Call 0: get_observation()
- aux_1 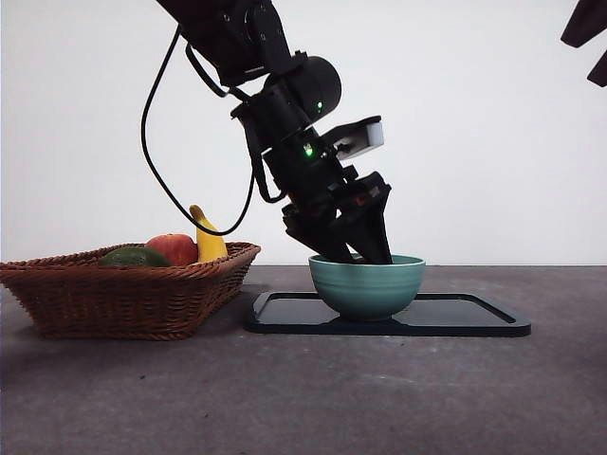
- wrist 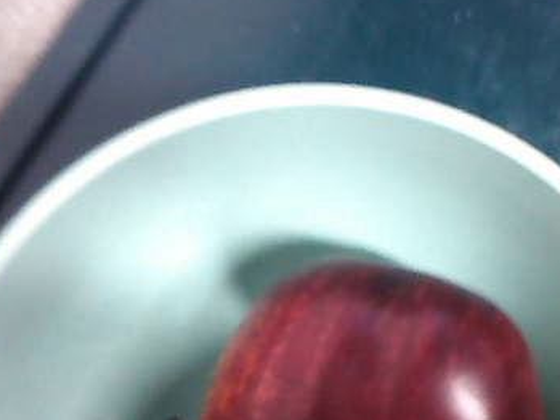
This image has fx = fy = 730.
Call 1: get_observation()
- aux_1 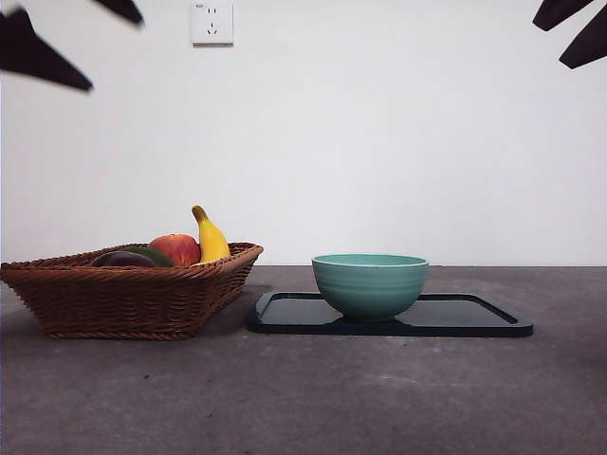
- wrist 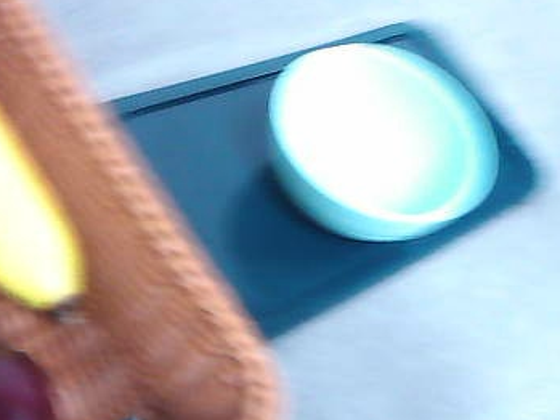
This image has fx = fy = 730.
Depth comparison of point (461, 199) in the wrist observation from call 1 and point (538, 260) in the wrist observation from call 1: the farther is point (538, 260) in the wrist observation from call 1.
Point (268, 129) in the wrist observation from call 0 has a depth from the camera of 13.6 cm.
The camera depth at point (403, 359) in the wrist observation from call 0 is 10.4 cm.
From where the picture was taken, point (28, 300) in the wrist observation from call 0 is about 13.0 cm away.
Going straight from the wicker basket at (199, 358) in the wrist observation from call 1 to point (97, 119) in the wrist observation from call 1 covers 11.7 cm.
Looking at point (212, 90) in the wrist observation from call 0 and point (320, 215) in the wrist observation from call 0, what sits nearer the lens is point (320, 215) in the wrist observation from call 0.
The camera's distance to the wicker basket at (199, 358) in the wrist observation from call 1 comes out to 31.1 cm.
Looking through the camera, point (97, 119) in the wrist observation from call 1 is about 34.3 cm away.
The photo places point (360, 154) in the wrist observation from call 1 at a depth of 45.4 cm.
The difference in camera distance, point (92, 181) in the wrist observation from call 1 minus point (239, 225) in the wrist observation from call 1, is -6.7 cm.
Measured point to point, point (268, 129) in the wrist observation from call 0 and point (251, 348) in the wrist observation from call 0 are 4.3 cm apart.
